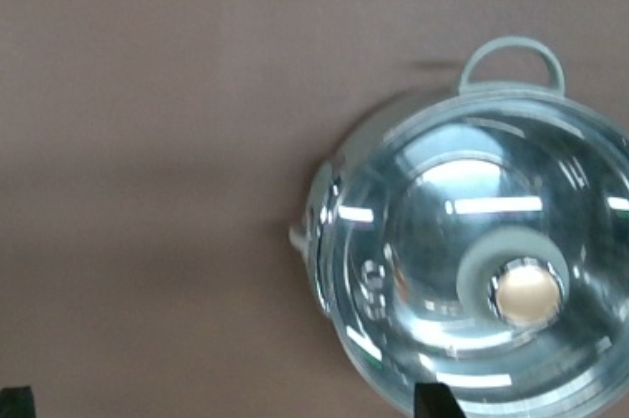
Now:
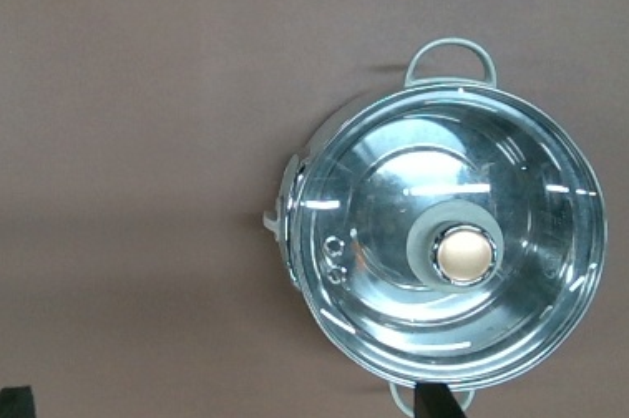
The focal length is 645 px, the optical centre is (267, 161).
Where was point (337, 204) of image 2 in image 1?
[371, 217]
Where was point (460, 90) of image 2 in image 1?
[524, 100]
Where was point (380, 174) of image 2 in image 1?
[420, 187]
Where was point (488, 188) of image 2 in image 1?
[540, 205]
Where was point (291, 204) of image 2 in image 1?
[323, 224]
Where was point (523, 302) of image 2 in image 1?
[576, 335]
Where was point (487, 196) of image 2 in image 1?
[539, 215]
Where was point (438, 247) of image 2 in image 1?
[497, 284]
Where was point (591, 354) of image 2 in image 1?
out of view
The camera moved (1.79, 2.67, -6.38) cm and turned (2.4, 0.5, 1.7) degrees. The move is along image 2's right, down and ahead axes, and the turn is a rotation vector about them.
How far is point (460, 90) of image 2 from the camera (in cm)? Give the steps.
In image 1: (524, 100)
Lens distortion: small
Corrected for the turn = (524, 100) rotated by (-2.4, -0.5, -1.7) degrees = (515, 120)
Disparity in x = 515 - 460 = 55 px
Pixels from centre = 515 - 267 = 248 px
Depth = (focal length × move right - pixels from centre × move ahead) / disparity = (645 × 1.79 - 248 × (-6.38)) / 55 = (1154.55 - (-1582.24)) / 55 = 2736.79 / 55 = 49.8 cm
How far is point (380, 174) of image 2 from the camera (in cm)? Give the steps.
In image 1: (420, 187)
Lens distortion: small
Corrected for the turn = (420, 187) rotated by (-2.4, -0.5, -1.7) degrees = (416, 210)
Disparity in x = 416 - 380 = 36 px
Pixels from centre = 416 - 267 = 149 px
Depth = (focal length × move right - pixels from centre × move ahead) / disparity = (645 × 1.79 - 149 × (-6.38)) / 36 = (1154.55 - (-950.62)) / 36 = 2105.17 / 36 = 58.5 cm
